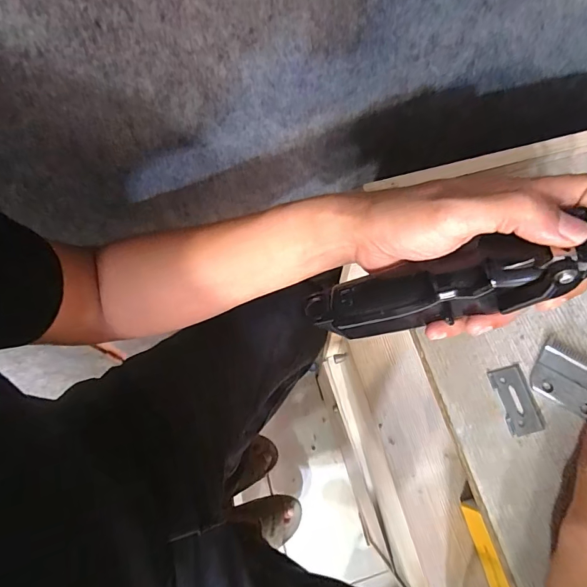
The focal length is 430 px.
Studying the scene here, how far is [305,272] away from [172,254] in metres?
0.111

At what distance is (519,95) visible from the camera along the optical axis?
47.6 cm

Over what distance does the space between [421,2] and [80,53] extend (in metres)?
0.264

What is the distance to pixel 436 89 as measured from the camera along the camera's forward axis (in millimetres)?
436

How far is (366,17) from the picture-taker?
0.332 m

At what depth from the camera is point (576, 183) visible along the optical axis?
22.7 cm

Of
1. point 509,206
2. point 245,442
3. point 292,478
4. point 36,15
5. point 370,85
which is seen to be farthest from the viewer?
point 292,478

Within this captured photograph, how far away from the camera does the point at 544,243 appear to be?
0.206 meters

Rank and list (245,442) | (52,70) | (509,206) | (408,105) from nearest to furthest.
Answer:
(509,206) → (52,70) → (408,105) → (245,442)

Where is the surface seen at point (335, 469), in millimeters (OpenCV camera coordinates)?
(112, 467, 1146)

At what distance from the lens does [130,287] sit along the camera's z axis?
1.179 ft

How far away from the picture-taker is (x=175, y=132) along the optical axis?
1.291ft

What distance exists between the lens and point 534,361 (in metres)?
0.275

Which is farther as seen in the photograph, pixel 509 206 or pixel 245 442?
pixel 245 442

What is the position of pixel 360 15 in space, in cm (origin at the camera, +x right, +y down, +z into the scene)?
(5.3, -22.0, 33.0)

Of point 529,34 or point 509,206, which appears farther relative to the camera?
point 529,34

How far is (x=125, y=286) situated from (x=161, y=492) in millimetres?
269

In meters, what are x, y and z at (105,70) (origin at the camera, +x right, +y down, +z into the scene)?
(-0.139, -0.166, 0.315)

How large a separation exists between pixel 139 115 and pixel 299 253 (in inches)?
7.51

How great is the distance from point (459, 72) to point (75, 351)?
2.749 feet

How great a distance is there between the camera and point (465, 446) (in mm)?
260

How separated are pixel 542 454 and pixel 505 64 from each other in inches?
15.34

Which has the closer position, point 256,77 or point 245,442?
point 256,77
